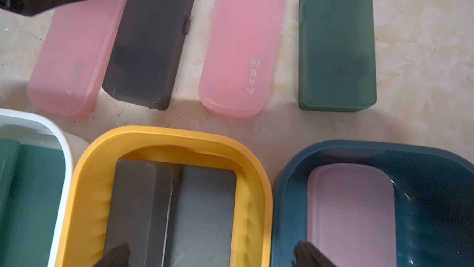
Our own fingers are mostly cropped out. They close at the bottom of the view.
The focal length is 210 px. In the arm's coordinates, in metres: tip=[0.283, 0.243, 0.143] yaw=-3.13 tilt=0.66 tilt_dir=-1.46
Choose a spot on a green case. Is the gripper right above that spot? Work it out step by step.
Green case: at (337, 57)
Spot straight below the gripper: (222, 224)
Offset right in the picture ≈ 0.124 m
Offset up in the picture ≈ 0.162 m
Picture right, in the arm's axes = (cos(yaw), sin(yaw)) = (cos(-3.13), sin(-3.13)) = (-1.000, -0.012)
Picture up, in the arm's axes = (-sin(yaw), cos(yaw)) = (0.012, -1.000)
Move = offset right × picture right + offset up × picture up = 0.124 × (-1.000, -0.012) + 0.162 × (0.012, -1.000) = (-0.122, -0.163) m
New position = tip + move = (0.283, 0.243) + (-0.122, -0.163) = (0.161, 0.080) m
Distance to move = √((-0.122)² + (-0.163)²) = 0.204 m
Lined up (within 0.02 m)? 0.204 ≥ 0.02, so no
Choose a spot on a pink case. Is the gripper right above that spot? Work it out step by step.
Pink case: at (239, 63)
Spot straight below the gripper: (222, 224)
Offset right in the picture ≈ 0.020 m
Offset up in the picture ≈ 0.160 m
Picture right, in the arm's axes = (cos(yaw), sin(yaw)) = (cos(-3.13), sin(-3.13)) = (-1.000, -0.012)
Picture up, in the arm's axes = (-sin(yaw), cos(yaw)) = (0.012, -1.000)
Move = offset right × picture right + offset up × picture up = 0.020 × (-1.000, -0.012) + 0.160 × (0.012, -1.000) = (-0.018, -0.160) m
New position = tip + move = (0.283, 0.243) + (-0.018, -0.160) = (0.265, 0.083) m
Distance to move = √((-0.018)² + (-0.160)²) = 0.161 m
Lined up (within 0.02 m)? 0.161 ≥ 0.02, so no
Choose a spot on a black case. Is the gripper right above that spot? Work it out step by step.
Black case: at (140, 75)
Spot straight below the gripper: (222, 224)
Offset right in the picture ≈ -0.088 m
Offset up in the picture ≈ 0.144 m
Picture right, in the arm's axes = (cos(yaw), sin(yaw)) = (cos(-3.13), sin(-3.13)) = (-1.000, -0.012)
Picture up, in the arm's axes = (-sin(yaw), cos(yaw)) = (0.012, -1.000)
Move = offset right × picture right + offset up × picture up = -0.088 × (-1.000, -0.012) + 0.144 × (0.012, -1.000) = (0.090, -0.143) m
New position = tip + move = (0.283, 0.243) + (0.090, -0.143) = (0.373, 0.100) m
Distance to move = √(0.090² + (-0.143)²) = 0.169 m
Lined up (within 0.02 m)? 0.169 ≥ 0.02, so no
